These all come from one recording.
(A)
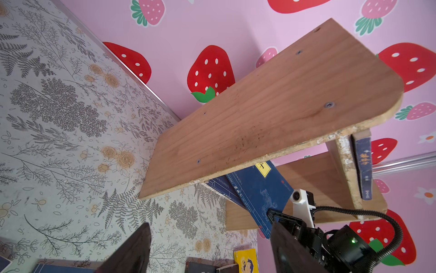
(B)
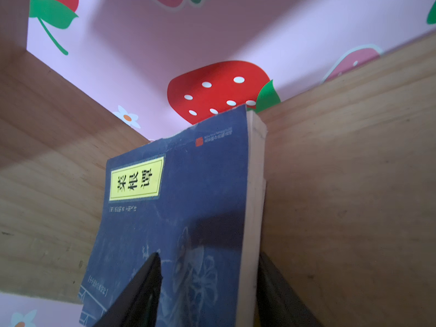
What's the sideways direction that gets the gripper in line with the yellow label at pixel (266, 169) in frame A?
Right
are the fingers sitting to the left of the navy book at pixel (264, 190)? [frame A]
Yes
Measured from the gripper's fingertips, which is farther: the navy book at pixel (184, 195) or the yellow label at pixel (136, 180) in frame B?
The yellow label
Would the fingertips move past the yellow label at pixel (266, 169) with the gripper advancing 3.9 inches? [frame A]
No
